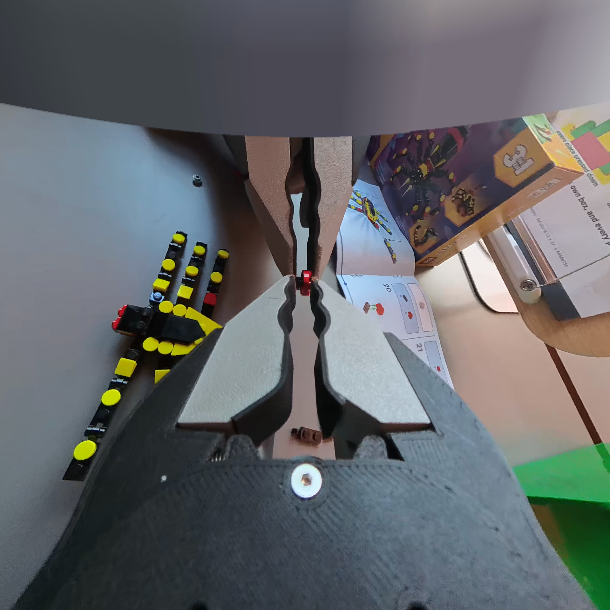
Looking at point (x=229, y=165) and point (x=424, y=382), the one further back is point (x=229, y=165).
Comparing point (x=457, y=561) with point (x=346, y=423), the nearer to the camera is point (x=457, y=561).
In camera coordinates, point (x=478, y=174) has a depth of 0.22 m.
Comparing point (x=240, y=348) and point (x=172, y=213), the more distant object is point (x=172, y=213).
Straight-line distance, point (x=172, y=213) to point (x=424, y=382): 0.22 m.
